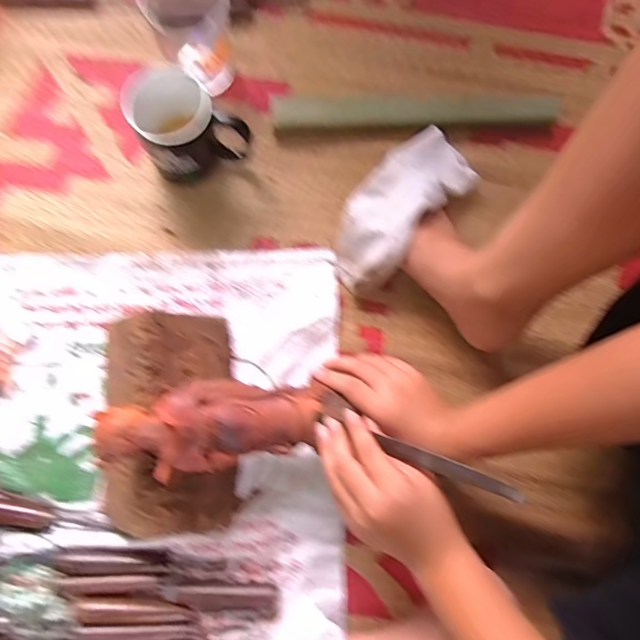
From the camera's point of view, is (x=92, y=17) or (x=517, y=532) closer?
(x=517, y=532)

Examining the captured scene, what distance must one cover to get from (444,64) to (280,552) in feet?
1.922

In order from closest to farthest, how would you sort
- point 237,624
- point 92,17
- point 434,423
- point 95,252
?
point 434,423 < point 237,624 < point 95,252 < point 92,17

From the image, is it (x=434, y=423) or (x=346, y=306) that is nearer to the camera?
(x=434, y=423)

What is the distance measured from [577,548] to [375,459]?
0.277 meters

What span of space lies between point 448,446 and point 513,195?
1.045 feet

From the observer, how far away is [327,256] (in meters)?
0.523

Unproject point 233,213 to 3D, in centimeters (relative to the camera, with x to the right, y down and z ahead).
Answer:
(-10.0, -12.3, 53.0)

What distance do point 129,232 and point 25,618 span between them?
0.404 m

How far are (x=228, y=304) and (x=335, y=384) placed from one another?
0.160 m

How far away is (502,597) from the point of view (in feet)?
1.103

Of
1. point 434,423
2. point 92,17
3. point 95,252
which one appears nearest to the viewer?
point 434,423

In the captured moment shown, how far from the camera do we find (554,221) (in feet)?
1.168

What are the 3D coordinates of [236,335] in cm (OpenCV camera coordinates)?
(-9.1, 1.7, 49.5)

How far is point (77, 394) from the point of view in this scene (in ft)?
1.568

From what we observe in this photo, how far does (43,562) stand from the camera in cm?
44.4

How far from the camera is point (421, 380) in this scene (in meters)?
0.430

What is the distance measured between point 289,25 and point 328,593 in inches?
25.19

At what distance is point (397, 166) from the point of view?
52.8 cm

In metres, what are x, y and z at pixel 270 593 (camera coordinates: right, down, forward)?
(-0.049, 0.267, 0.456)

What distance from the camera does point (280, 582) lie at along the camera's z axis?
466mm

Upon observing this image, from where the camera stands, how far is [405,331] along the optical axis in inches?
20.58

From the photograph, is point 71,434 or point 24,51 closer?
point 71,434
